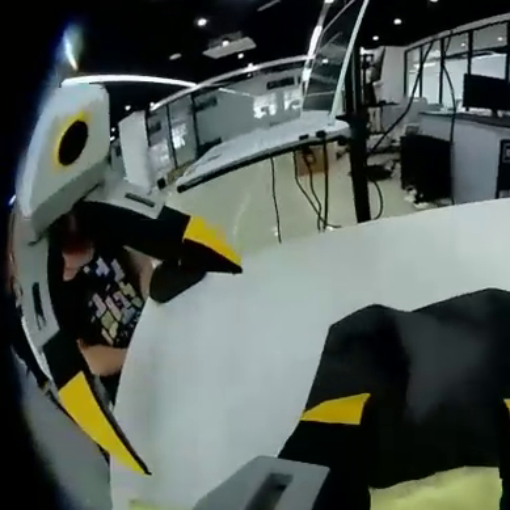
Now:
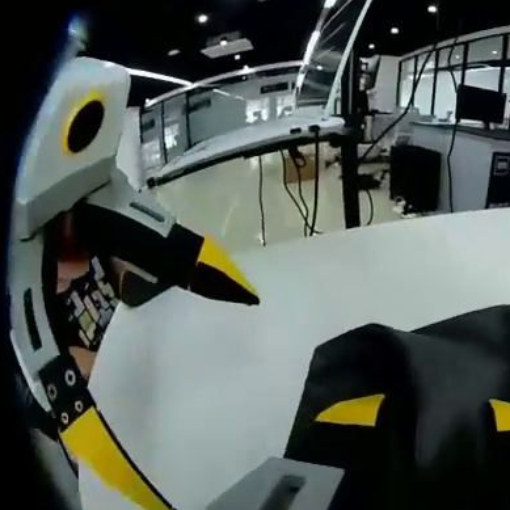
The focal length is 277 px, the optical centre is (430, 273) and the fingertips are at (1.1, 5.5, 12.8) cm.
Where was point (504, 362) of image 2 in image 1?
[486, 340]
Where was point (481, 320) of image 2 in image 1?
[471, 302]
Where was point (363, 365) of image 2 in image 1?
[368, 343]
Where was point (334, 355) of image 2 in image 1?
[344, 334]
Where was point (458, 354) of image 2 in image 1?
[446, 332]
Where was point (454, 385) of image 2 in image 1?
[442, 359]
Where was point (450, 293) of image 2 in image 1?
[447, 279]
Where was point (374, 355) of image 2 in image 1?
[374, 335]
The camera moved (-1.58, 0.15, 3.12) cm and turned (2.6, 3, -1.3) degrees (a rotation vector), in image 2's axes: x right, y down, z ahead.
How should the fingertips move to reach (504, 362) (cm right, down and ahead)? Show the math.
Match in image 1: (486, 340)
Lens distortion: too large to triangulate
Estimated depth ≈ 15.9 cm
Right of the camera ≈ 4.5 cm
Down from the camera ≈ 5.4 cm
From the fingertips = (right, down, depth) - fingertips = (4.5, 5.4, 15.9) - (1.1, 5.5, 12.8) = (3.4, -0.1, 3.1) cm
Would the fingertips close on that exact spot? no
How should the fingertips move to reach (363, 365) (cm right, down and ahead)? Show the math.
Match in image 1: (368, 343)
Lens distortion: small
Corrected for the turn = (368, 343) rotated by (-2.6, -3, 1.3) degrees = (350, 356)
Parallax in x = 350 - 363 = -13 px
Pixels from centre = 350 - 430 = -80 px
Depth = (focal length * move right - pixels from centre * move ahead) / parallax = (277 * (-1.58) - (-80) * 3.12) / (-13) = (-437.66 - (-249.6)) / (-13) = -188.06 / (-13) = 14.5 cm
Right of the camera ≈ -3.7 cm
Down from the camera ≈ 5.1 cm
From the fingertips = (right, down, depth) - fingertips = (-3.7, 5.1, 14.5) - (1.1, 5.5, 12.8) = (-4.8, -0.4, 1.7) cm
Would the fingertips close on that exact spot? no
